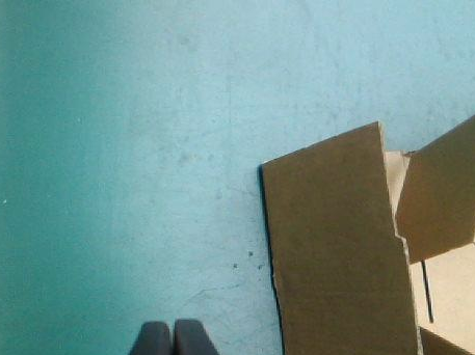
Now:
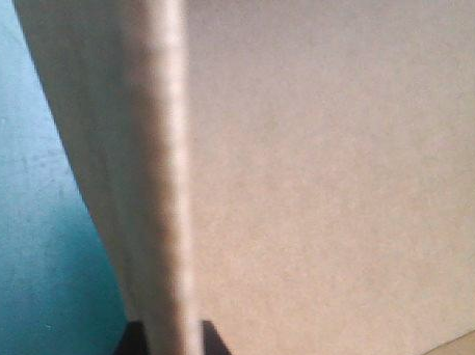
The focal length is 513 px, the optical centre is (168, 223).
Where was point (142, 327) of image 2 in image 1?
on the gripper
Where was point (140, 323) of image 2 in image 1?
on the gripper
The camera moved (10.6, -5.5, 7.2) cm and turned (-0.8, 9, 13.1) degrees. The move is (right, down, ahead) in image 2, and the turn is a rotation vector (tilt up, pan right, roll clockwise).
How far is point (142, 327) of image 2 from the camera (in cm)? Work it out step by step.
In image 1: it moves with the camera, so can't triangulate
Depth ≈ 11.1 cm
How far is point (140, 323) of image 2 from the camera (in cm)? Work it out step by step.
In image 1: it moves with the camera, so can't triangulate
Depth ≈ 11.3 cm
